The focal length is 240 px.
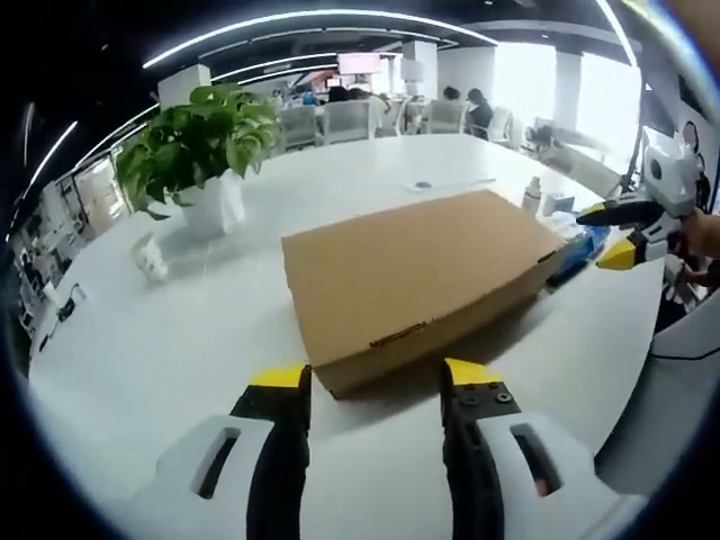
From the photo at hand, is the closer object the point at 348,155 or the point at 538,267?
the point at 538,267

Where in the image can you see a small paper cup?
(146,258)

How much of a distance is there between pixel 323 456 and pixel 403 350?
0.407 feet

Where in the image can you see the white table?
(146, 339)

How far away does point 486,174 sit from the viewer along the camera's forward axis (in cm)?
62.1

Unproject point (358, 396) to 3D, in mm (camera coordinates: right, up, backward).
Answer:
(-11, -129, -201)

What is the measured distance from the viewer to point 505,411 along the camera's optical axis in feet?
0.19

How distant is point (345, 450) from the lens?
159 mm

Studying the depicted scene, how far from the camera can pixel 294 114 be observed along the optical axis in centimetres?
246.3

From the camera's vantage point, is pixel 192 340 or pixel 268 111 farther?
pixel 268 111

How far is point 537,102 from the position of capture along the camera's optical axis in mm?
3101

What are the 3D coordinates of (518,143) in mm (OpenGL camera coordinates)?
(2989, 2378, -3722)

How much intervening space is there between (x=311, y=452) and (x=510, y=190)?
673 mm

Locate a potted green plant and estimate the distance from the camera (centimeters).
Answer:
(203, 141), 29.2 centimeters

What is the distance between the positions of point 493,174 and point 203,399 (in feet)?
2.71

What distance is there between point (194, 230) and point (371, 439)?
50.8cm

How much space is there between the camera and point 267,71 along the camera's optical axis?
4.29 metres

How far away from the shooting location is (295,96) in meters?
4.87

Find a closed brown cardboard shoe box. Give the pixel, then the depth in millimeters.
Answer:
[416, 276], 193 millimeters

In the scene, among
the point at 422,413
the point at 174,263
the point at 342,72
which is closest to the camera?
the point at 422,413

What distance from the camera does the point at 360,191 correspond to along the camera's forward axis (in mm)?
538
